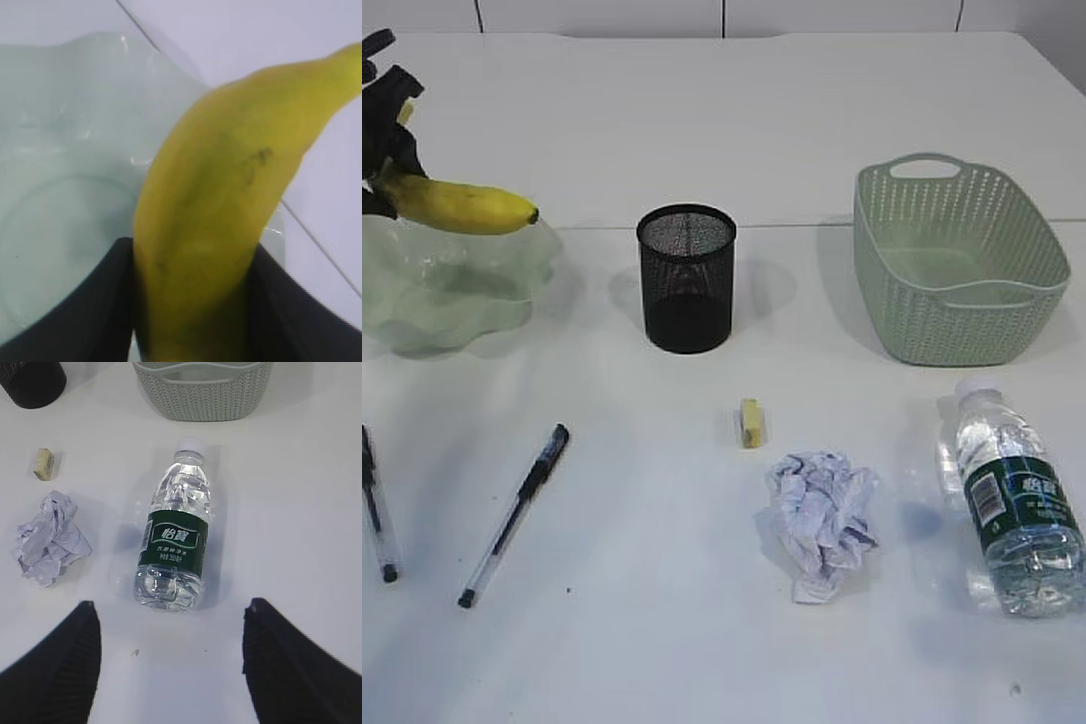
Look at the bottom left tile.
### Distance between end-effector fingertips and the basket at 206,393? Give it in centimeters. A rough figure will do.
It's 32 centimeters.

